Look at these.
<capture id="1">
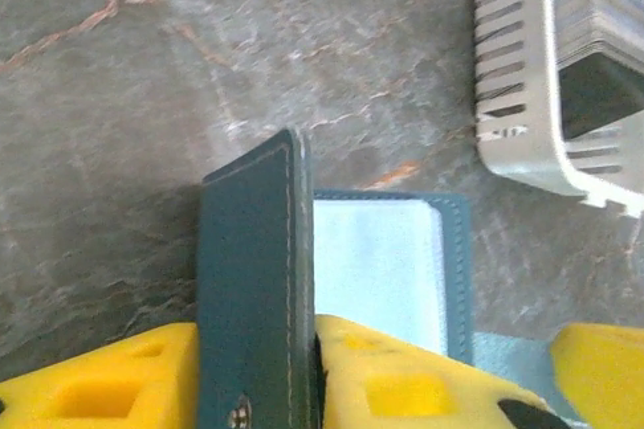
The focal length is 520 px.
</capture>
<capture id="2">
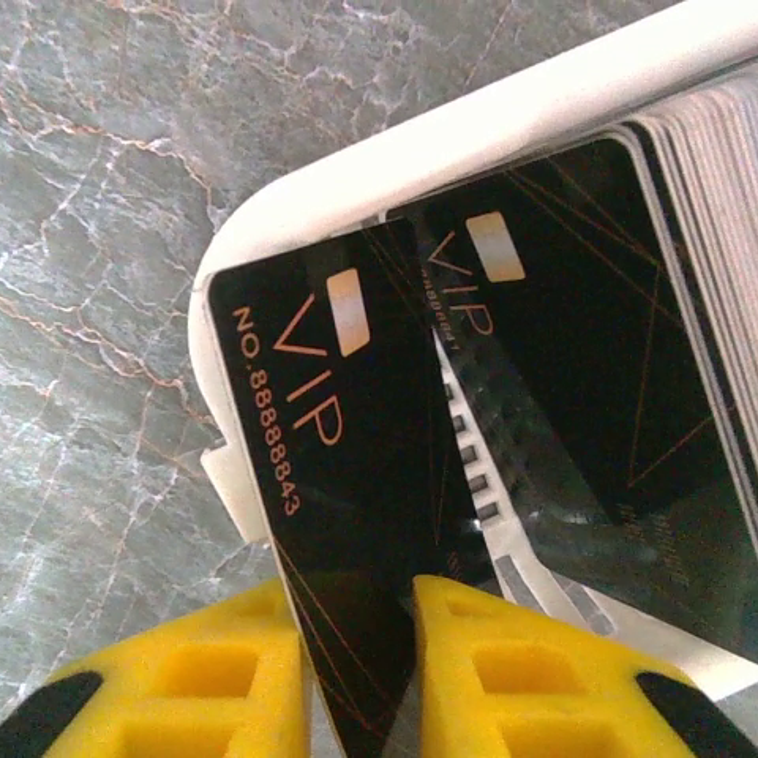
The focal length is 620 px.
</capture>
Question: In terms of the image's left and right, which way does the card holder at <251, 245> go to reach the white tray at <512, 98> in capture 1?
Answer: Right.

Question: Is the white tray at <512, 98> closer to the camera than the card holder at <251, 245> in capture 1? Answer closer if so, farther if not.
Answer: Farther.

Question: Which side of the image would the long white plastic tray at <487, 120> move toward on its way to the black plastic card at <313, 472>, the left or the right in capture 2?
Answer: Left.

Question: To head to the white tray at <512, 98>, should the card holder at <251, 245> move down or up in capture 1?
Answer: Up.

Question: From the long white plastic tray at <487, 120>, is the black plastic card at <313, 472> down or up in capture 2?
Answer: Down.

